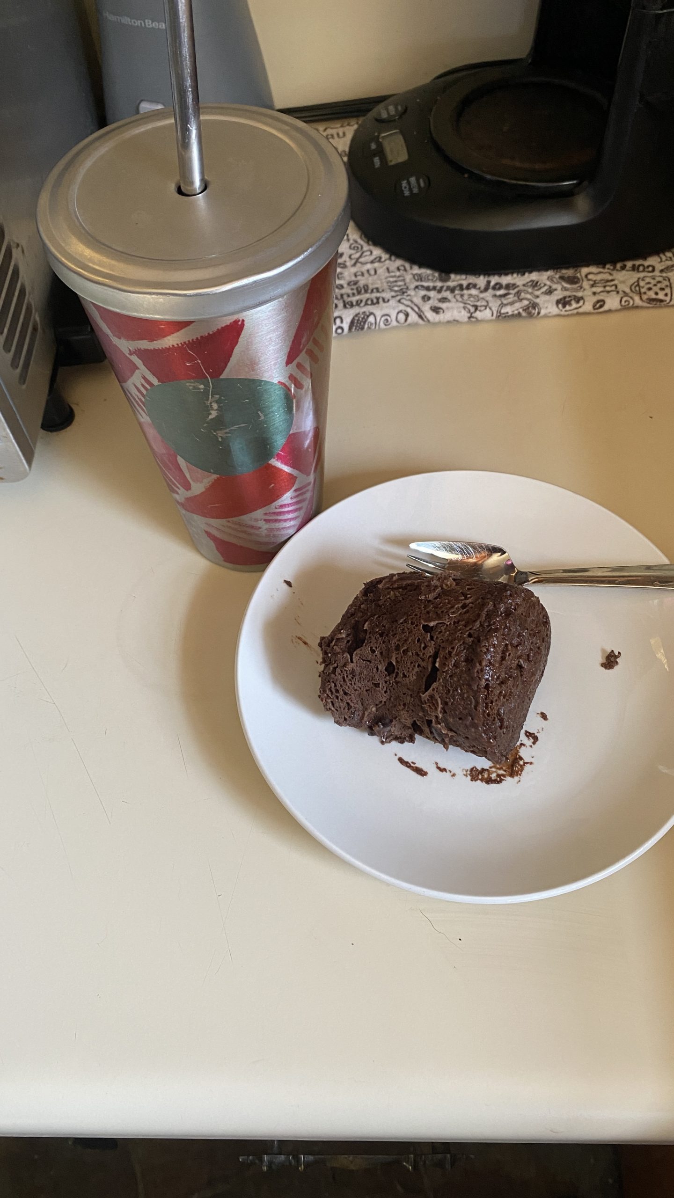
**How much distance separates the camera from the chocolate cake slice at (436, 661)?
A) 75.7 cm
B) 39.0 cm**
B

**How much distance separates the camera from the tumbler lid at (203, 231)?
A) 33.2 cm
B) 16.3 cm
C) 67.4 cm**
A

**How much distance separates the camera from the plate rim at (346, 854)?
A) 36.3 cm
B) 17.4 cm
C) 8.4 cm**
A

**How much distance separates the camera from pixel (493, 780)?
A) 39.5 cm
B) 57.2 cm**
A

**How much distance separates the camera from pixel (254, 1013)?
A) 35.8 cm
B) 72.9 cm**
A

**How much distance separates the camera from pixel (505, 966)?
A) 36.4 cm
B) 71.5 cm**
A

